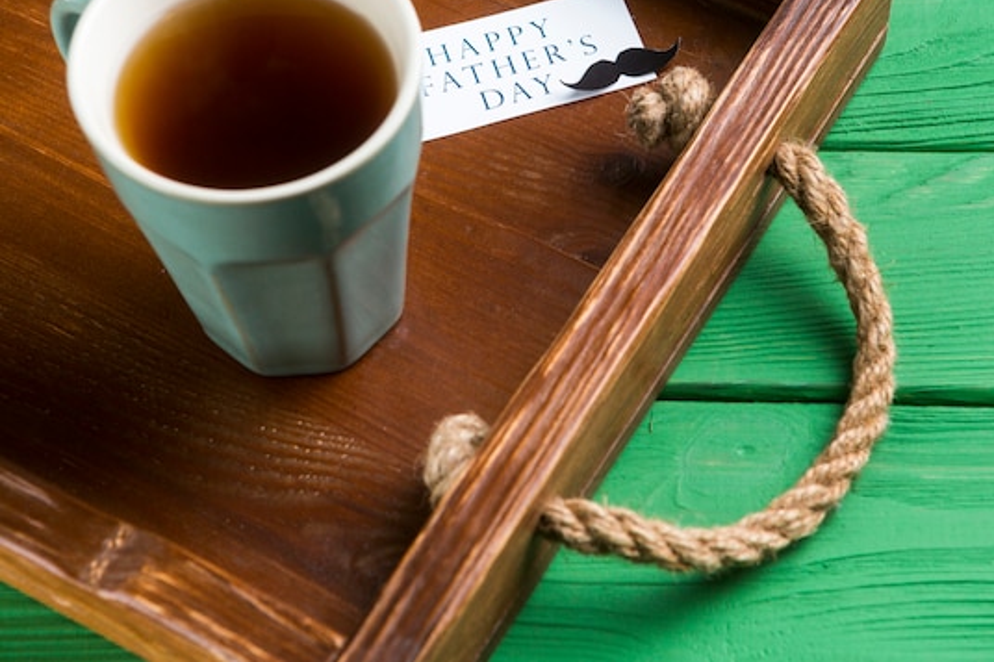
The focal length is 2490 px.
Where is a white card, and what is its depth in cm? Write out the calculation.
Pixel: (522, 60)
Opposite edges: (423, 97), (631, 19)
Size in pixels = sqrt((631 - 423)**2 + (97 - 19)**2) = 222 px
True size ~ 6.7 cm
Distance = focal length * true size / size in pixels = 2490 * 6.7 / 222 = 75.1 cm
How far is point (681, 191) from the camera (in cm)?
67.2
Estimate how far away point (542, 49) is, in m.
0.752
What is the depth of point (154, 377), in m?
0.682
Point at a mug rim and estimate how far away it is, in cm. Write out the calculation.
Pixel: (260, 193)
Opposite edges: (71, 86), (420, 49)
Size in pixels = sqrt((420 - 71)**2 + (86 - 49)**2) = 351 px
True size ~ 8.5 cm
Distance = focal length * true size / size in pixels = 2490 * 8.5 / 351 = 60.3 cm
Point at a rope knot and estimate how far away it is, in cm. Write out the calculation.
Pixel: (670, 108)
Opposite edges: (635, 134), (707, 80)
Size in pixels = sqrt((707 - 635)**2 + (134 - 80)**2) = 90 px
True size ~ 2.6 cm
Distance = focal length * true size / size in pixels = 2490 * 2.6 / 90 = 71.9 cm
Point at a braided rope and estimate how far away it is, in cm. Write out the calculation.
Pixel: (829, 462)
Opposite edges: (625, 559), (859, 225)
Size in pixels = sqrt((859 - 625)**2 + (559 - 225)**2) = 408 px
True size ~ 11.1 cm
Distance = focal length * true size / size in pixels = 2490 * 11.1 / 408 = 67.7 cm
